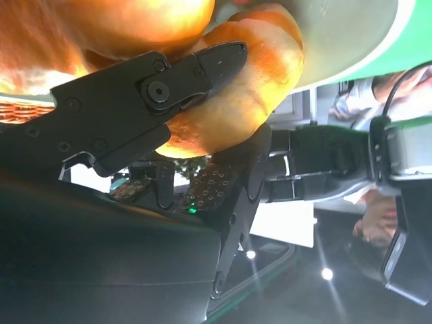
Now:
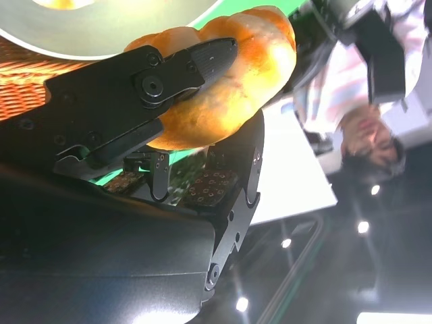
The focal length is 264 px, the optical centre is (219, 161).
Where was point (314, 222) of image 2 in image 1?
[285, 247]
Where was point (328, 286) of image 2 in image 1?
[270, 313]
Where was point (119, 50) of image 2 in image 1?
hidden
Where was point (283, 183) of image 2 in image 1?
[272, 205]
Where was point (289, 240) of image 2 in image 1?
[253, 253]
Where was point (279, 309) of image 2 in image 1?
[217, 313]
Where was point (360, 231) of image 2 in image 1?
[324, 277]
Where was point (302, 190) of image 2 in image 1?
[286, 220]
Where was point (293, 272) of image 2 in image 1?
[244, 285]
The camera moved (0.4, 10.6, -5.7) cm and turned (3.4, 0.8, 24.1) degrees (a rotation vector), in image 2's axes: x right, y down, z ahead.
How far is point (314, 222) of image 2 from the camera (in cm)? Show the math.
Same point in image 1: (285, 247)
Lens distortion: small
Without the rotation = (285, 247) rotated by (-3.4, -0.8, -24.1) degrees = (315, 229)
Disparity in y = 229 − 222 = 7 px, too small to triangulate
Depth by eye ≈ 437.9 cm
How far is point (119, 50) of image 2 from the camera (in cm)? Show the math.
Same point in image 1: hidden, so can't triangulate
Depth by eye ≈ 24.3 cm
